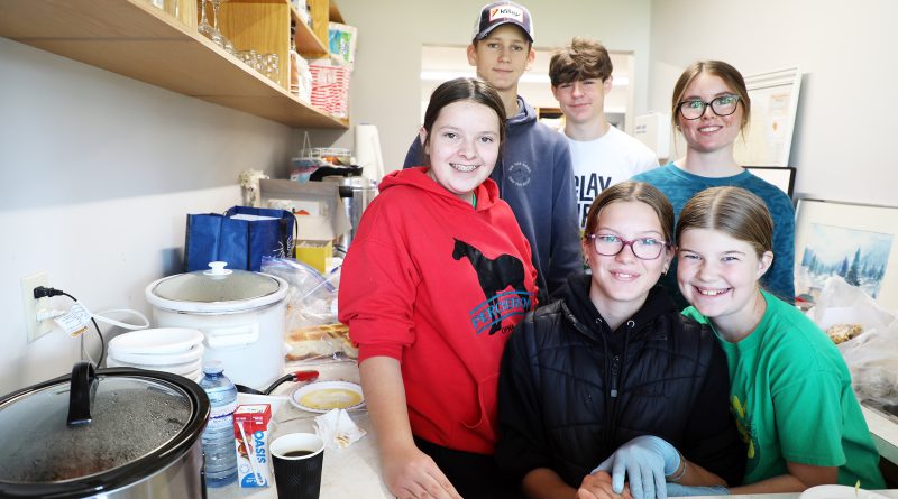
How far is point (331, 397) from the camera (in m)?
1.26
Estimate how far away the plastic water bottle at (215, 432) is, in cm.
91.5
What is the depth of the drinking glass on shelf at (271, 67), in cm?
187.4
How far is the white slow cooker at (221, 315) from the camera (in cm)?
125.3
